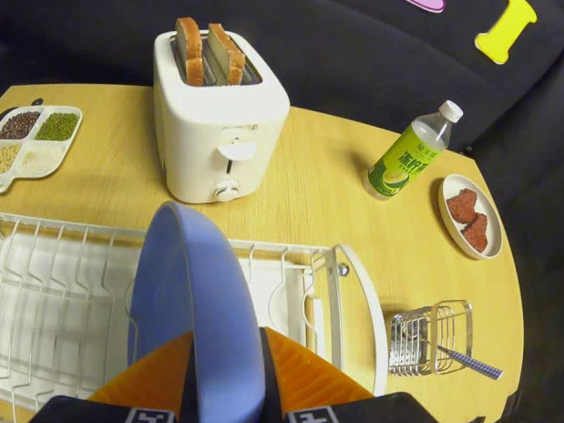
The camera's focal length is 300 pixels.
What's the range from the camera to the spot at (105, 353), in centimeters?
Looks like 23.3 centimeters.

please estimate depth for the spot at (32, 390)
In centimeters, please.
That's 17.2 centimeters.

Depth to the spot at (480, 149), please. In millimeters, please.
It's 885 millimeters away.

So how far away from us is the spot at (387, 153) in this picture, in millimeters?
Roughly 434 millimeters.

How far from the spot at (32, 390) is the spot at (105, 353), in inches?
Roughly 4.5 inches.

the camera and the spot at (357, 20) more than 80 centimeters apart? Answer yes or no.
no

